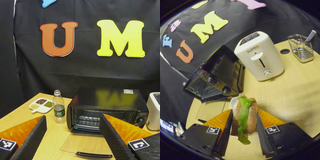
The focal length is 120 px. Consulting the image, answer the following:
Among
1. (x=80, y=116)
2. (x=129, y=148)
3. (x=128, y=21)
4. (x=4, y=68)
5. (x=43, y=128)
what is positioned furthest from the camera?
(x=4, y=68)

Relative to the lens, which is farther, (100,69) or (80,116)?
(100,69)

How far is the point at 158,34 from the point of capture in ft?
2.05

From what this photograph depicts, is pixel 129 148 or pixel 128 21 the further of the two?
pixel 128 21

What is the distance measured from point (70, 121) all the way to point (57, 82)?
48.7cm

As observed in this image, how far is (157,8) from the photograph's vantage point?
0.55 meters

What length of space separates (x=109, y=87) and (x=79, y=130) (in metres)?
0.44

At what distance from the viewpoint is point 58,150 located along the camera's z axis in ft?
1.30

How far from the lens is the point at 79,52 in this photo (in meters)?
0.80

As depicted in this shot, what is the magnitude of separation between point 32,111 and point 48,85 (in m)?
0.35

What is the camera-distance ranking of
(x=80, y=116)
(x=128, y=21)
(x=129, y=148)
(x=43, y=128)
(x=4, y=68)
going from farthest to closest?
(x=4, y=68) → (x=128, y=21) → (x=80, y=116) → (x=43, y=128) → (x=129, y=148)

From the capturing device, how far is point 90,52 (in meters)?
0.78

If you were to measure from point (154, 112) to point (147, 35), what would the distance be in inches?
21.97

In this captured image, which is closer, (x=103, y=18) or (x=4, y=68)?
(x=103, y=18)

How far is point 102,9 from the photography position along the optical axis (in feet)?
2.16

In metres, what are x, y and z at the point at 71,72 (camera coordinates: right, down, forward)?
(-0.066, -0.065, 0.859)

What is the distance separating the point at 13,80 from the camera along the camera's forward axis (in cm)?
88.7

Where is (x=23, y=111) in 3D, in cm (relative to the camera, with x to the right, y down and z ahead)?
(-34.2, 22.7, 63.3)

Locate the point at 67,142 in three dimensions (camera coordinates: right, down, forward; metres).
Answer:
(-0.051, 0.314, 0.444)

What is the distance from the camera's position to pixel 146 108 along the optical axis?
0.38m

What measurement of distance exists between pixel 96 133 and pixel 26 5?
44.73 inches

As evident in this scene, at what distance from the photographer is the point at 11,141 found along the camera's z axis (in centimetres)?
7.2

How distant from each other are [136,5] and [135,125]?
2.704ft
